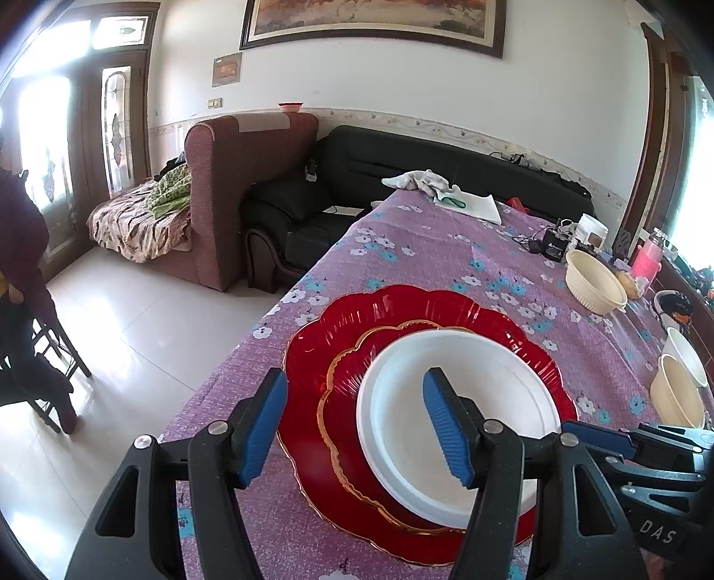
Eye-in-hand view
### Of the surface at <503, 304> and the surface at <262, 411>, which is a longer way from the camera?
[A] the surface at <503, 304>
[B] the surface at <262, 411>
[A]

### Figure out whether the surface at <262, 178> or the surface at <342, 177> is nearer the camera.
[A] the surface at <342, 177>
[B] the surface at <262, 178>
[B]

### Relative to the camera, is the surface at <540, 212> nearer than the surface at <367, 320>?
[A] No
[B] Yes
[A]

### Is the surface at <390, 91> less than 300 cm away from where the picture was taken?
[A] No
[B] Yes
[B]

